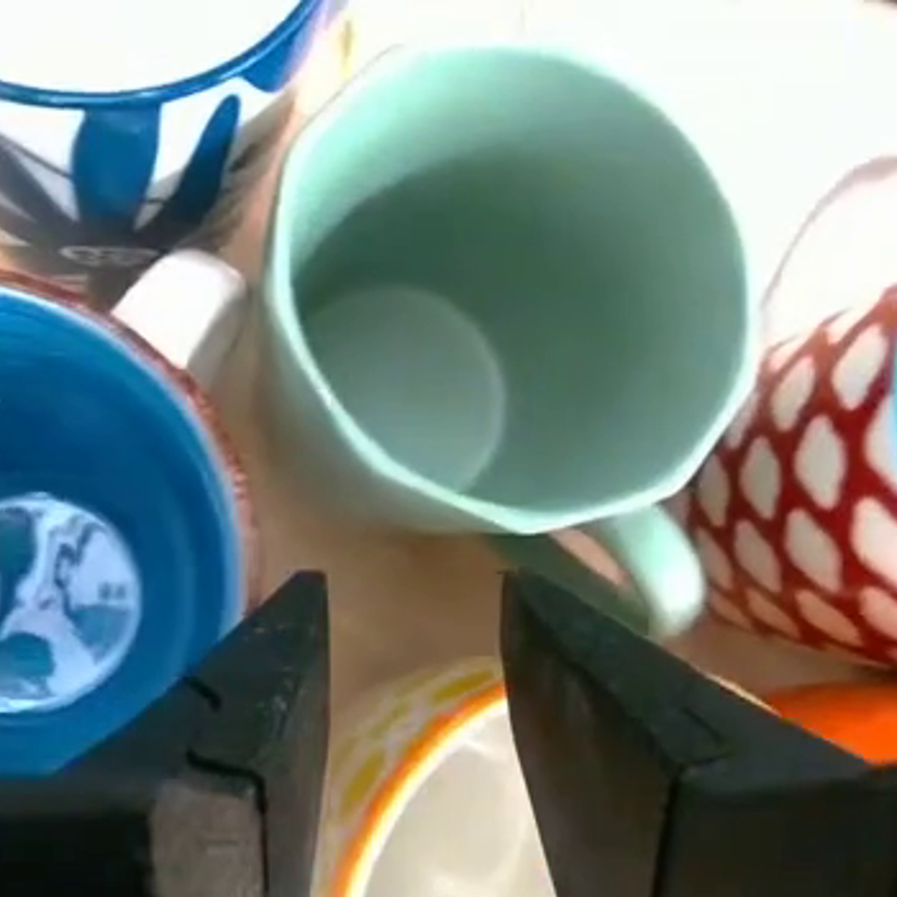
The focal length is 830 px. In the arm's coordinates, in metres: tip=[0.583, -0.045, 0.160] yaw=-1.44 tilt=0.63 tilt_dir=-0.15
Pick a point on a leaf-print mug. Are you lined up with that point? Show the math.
Leaf-print mug: pixel (88, 75)
Where the gripper would land if lowered vertically: (283, 643)
Gap right in the image: about -0.049 m
Gap up in the image: about 0.076 m
Image right, in the arm's axes = (cos(yaw), sin(yaw)) = (cos(-1.44), sin(-1.44)) = (0.130, -0.991)
Image up, in the arm's axes = (-sin(yaw), cos(yaw)) = (0.991, 0.130)
Move = gap right * image right + gap up * image up = -0.049 * (0.130, -0.991) + 0.076 * (0.991, 0.130) = (0.069, 0.058) m
Target = tip + move = (0.583, -0.045) + (0.069, 0.058) = (0.652, 0.013) m
Length of the move = sqrt(0.069^2 + 0.058^2) = 0.090 m
Lined up (within 0.02 m)? 0.090 >= 0.02, so no
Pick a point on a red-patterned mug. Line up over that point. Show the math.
Red-patterned mug: pixel (844, 462)
Where the gripper would land if lowered vertically: (283, 643)
Gap right in the image: about 0.085 m
Gap up in the image: about 0.028 m
Image right, in the arm's axes = (cos(yaw), sin(yaw)) = (cos(-1.44), sin(-1.44)) = (0.130, -0.991)
Image up, in the arm's axes = (-sin(yaw), cos(yaw)) = (0.991, 0.130)
Move = gap right * image right + gap up * image up = 0.085 * (0.130, -0.991) + 0.028 * (0.991, 0.130) = (0.039, -0.081) m
Target = tip + move = (0.583, -0.045) + (0.039, -0.081) = (0.622, -0.126) m
Length of the move = sqrt(0.039^2 + (-0.081)^2) = 0.090 m
Already lined up (within 0.02 m)? 0.090 >= 0.02, so no
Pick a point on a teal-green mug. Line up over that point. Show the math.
Teal-green mug: pixel (498, 283)
Where the gripper would land if lowered vertically: (283, 643)
Gap right in the image: about 0.043 m
Gap up in the image: about 0.086 m
Image right, in the arm's axes = (cos(yaw), sin(yaw)) = (cos(-1.44), sin(-1.44)) = (0.130, -0.991)
Image up, in the arm's axes = (-sin(yaw), cos(yaw)) = (0.991, 0.130)
Move = gap right * image right + gap up * image up = 0.043 * (0.130, -0.991) + 0.086 * (0.991, 0.130) = (0.091, -0.031) m
Target = tip + move = (0.583, -0.045) + (0.091, -0.031) = (0.674, -0.076) m
Length of the move = sqrt(0.091^2 + (-0.031)^2) = 0.096 m
Already lined up (within 0.02 m)? 0.096 >= 0.02, so no
